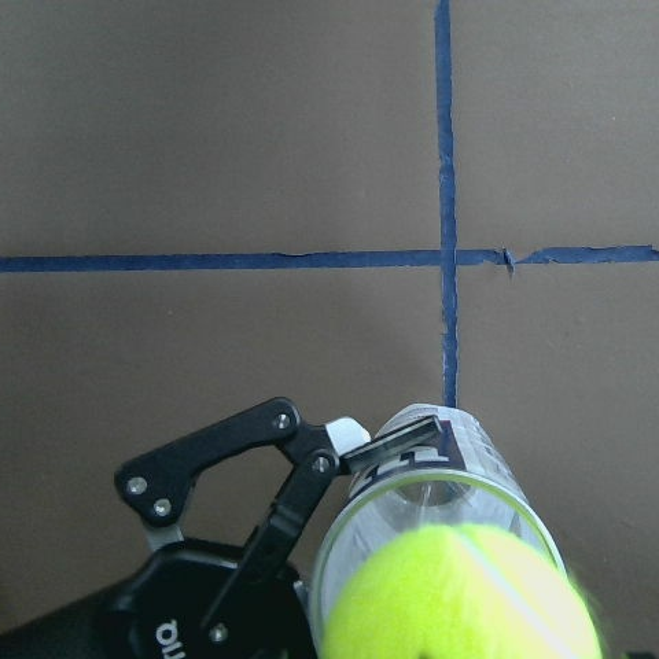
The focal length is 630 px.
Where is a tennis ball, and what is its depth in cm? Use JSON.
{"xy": [464, 591], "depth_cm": 13.0}
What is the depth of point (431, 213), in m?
0.399
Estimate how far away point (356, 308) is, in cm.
39.9
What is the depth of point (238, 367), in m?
0.401
